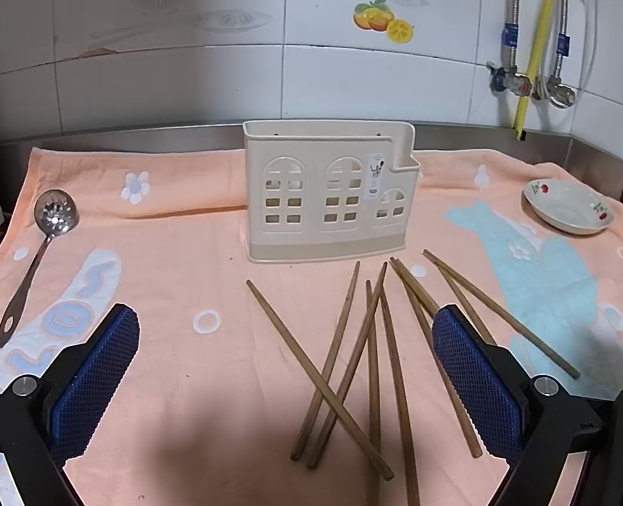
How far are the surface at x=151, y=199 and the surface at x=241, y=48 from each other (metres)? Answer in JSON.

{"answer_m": 0.239}

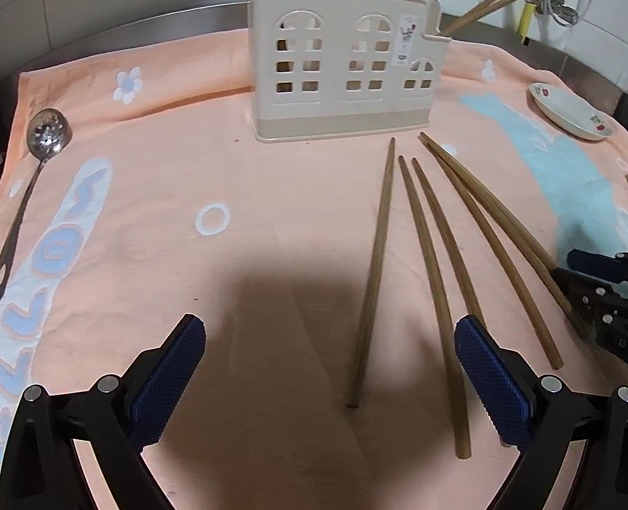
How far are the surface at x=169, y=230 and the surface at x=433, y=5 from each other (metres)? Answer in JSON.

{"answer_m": 0.328}

